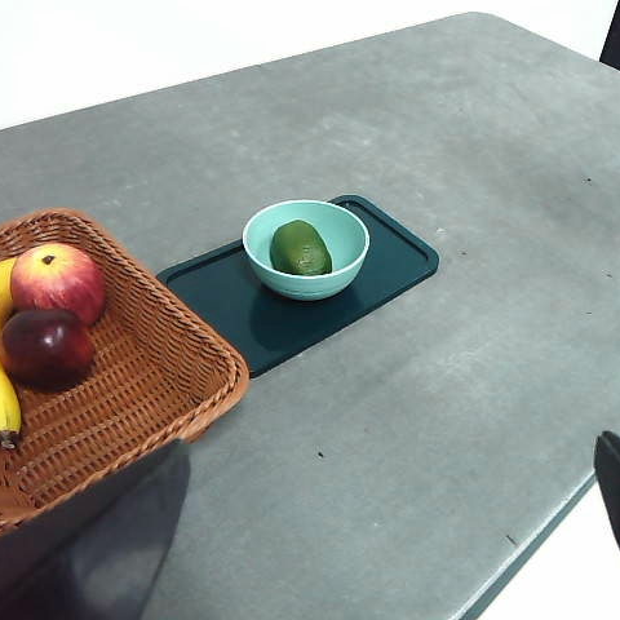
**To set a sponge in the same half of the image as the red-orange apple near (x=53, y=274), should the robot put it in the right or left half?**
left

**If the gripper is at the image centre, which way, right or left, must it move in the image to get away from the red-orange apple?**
right

